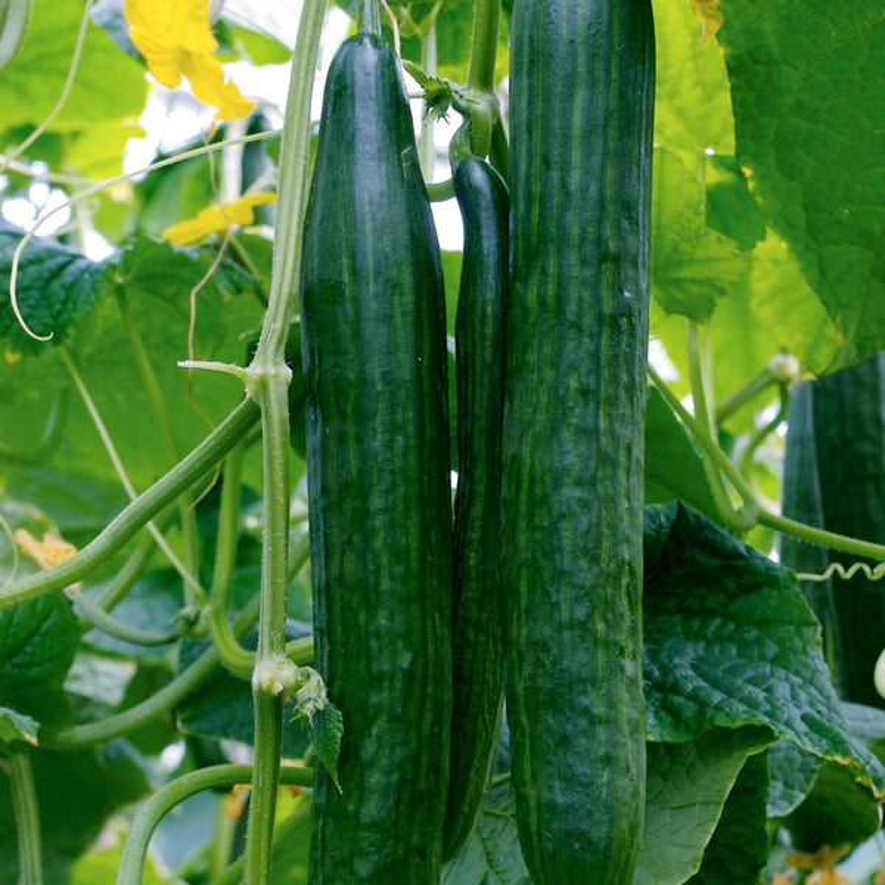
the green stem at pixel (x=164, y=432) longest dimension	15.6 centimetres.
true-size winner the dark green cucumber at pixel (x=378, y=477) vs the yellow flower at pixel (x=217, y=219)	The dark green cucumber.
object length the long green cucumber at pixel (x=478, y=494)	23.5 centimetres.
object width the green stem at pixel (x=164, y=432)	0.6 centimetres.
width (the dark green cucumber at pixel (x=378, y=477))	4.4 centimetres.
